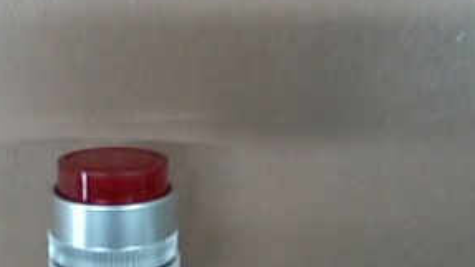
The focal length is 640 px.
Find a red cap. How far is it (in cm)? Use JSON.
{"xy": [110, 176], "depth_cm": 12.8}
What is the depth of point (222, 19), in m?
0.158
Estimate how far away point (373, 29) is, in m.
0.159
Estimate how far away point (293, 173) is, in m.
0.163
